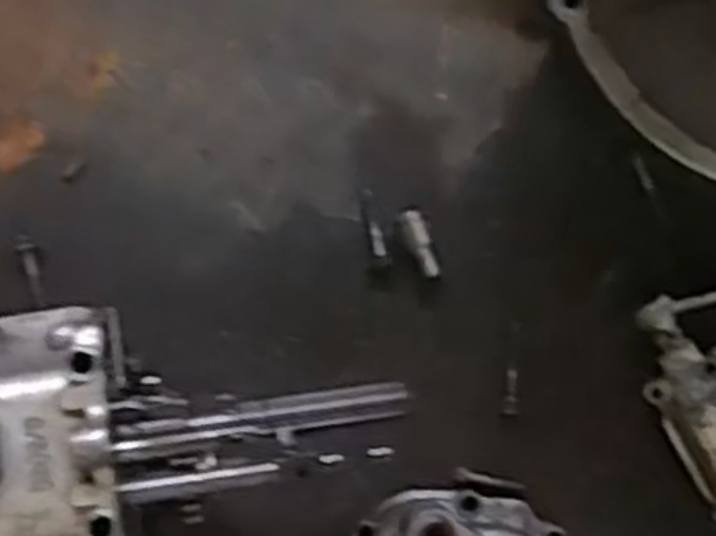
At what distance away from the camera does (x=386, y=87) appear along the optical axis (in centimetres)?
65.5

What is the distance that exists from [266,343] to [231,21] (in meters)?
0.197

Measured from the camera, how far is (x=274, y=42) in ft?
2.172

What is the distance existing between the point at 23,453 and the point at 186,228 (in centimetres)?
22.0

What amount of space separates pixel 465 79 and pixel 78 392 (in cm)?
31.7

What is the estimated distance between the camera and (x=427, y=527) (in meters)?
0.547

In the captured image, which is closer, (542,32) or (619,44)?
(619,44)

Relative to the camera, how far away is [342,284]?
641 mm

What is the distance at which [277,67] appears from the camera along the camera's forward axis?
0.660m

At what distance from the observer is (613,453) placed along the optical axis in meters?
0.628

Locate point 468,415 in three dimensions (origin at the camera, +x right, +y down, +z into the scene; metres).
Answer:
(0.065, 0.087, 0.625)

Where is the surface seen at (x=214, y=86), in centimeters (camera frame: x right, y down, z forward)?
(-8.7, -10.9, 65.5)

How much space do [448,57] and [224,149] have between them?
0.478 feet

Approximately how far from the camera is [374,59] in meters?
0.659

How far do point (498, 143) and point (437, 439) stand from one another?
0.182 metres

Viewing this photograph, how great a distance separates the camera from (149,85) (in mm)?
652

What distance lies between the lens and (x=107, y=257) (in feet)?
2.090

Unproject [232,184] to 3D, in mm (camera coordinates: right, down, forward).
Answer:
(-75, -50, 645)

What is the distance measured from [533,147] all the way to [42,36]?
303 mm
